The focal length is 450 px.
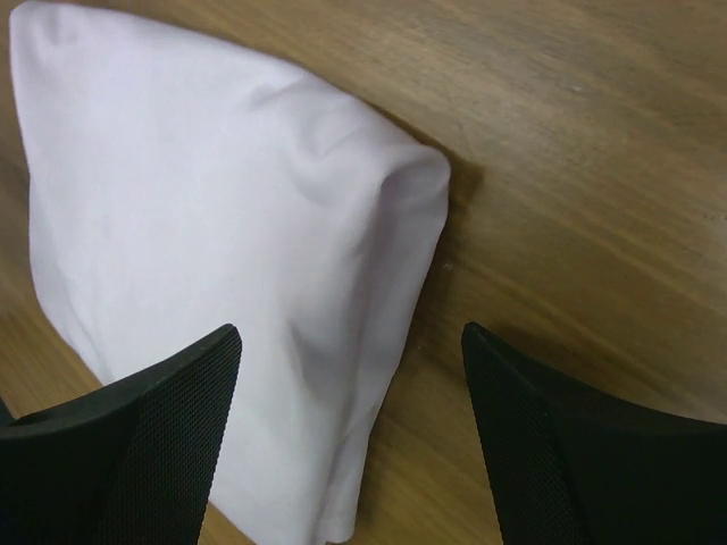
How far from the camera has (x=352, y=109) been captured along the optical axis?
148 mm

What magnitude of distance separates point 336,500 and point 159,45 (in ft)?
0.70

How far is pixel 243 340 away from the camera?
17.9cm

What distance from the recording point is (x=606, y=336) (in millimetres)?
136

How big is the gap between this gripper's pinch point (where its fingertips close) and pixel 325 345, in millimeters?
10

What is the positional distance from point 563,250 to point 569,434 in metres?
0.08

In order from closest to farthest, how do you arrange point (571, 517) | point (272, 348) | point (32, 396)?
point (571, 517), point (272, 348), point (32, 396)

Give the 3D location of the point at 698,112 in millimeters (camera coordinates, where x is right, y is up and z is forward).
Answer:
(87, 42, 115)

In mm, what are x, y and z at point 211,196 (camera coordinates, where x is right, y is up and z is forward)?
(-64, 32, 185)

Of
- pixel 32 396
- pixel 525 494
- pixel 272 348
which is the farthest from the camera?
pixel 32 396

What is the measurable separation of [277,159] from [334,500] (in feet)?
0.45

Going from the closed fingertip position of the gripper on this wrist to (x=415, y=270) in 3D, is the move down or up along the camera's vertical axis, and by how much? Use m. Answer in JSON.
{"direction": "up", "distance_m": 0.021}

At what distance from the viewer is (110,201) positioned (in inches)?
8.71

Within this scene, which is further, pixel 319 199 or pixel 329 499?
pixel 329 499

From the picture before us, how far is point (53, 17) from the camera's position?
0.23 metres

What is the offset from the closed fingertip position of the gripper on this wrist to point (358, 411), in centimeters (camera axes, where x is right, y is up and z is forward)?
(0.3, -3.1, 1.7)

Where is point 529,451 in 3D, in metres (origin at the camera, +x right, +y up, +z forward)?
(0.033, -0.036, 0.089)

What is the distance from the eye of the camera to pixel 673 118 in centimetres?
11.8

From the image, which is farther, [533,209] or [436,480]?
[436,480]

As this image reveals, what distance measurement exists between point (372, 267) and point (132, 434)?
83mm

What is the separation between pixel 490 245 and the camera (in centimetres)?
15.1

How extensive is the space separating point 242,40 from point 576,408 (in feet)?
0.63

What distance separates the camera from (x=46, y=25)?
0.741 feet

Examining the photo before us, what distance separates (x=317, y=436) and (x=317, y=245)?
0.07 meters

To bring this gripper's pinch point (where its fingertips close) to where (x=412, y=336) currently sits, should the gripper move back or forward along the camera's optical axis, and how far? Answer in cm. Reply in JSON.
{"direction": "forward", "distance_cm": 2.4}

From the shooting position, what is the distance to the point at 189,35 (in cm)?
19.8

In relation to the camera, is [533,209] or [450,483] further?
[450,483]
